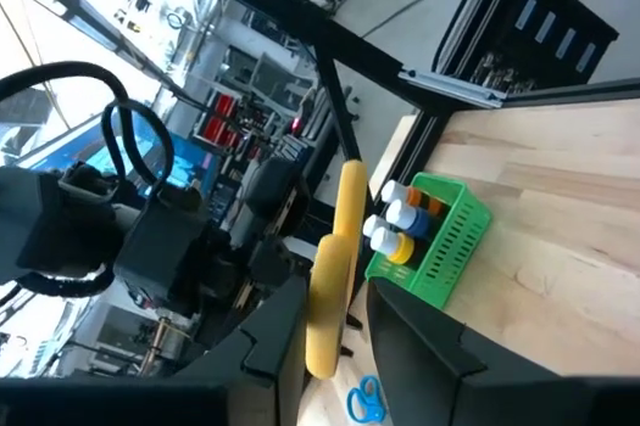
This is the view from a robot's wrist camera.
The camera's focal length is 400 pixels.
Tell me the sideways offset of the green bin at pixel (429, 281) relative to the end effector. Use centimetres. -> 12.6 cm to the right or so.
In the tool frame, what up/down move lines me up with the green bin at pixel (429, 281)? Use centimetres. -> It's 15.0 cm down.
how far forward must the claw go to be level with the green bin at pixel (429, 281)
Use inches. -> 11.1 in more.
